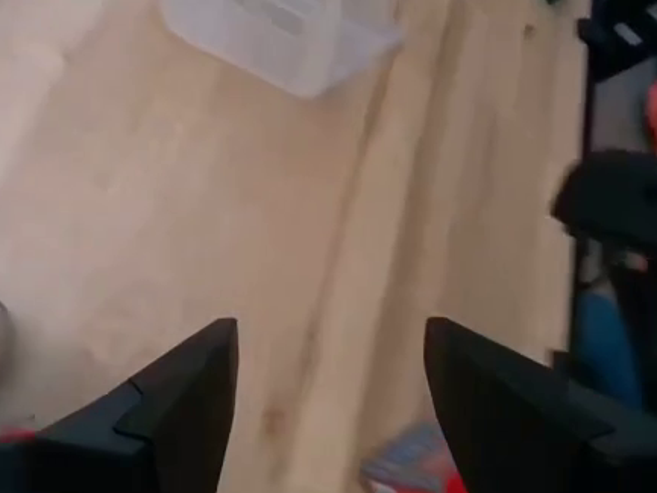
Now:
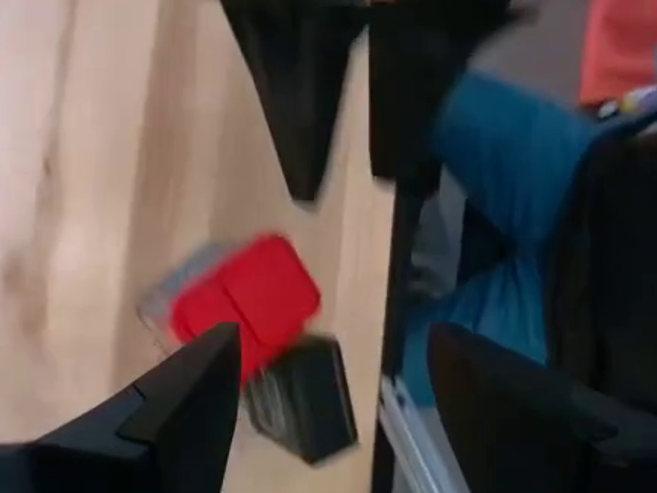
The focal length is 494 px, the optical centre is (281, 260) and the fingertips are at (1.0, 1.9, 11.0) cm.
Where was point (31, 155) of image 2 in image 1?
[300, 322]
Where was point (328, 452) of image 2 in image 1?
out of view
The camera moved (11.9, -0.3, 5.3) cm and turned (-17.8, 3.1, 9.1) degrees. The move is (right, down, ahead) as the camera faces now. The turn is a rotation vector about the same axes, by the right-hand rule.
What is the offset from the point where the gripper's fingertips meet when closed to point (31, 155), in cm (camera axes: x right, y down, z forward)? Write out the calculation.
Same point in image 1: (300, 322)
Lens distortion: small
Without the rotation = (300, 322) rotated by (17.8, -3.1, -9.1) degrees = (271, 166)
Disparity in x = 271 − 31 = 240 px
Pixels from centre = 271 − 281 = -10 px
Depth = (focal length × move right − pixels from centre × move ahead) / disparity = (494 × 11.9 − (-10) × 5.3) / 240 = (5878.6 − (-53)) / 240 = 5931.6 / 240 = 24.7 cm
Right of the camera ≈ -12.7 cm
Down from the camera ≈ -5.3 cm
Offset = (right, down, depth) − fingertips = (-12.7, -5.3, 24.7) − (1.0, 1.9, 11.0) = (-13.7, -7.2, 13.7) cm
Is that point where the fingertips would close? no
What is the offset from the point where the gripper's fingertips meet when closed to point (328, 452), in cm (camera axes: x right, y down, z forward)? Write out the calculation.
Same point in image 1: out of view, so can't triangulate
Depth ≈ 23.2 cm
Right of the camera = (x − centre x) × depth / focal length = (328 − 281) × 23.2 / 494 = 2.2 cm
Down from the camera = (y − centre y) × depth / focal length = (452 − 260) × 23.2 / 494 = 9.0 cm
Offset = (right, down, depth) − fingertips = (2.2, 9.0, 23.2) − (1.0, 1.9, 11.0) = (1.2, 7.1, 12.2) cm
Is that point where the fingertips would close? no
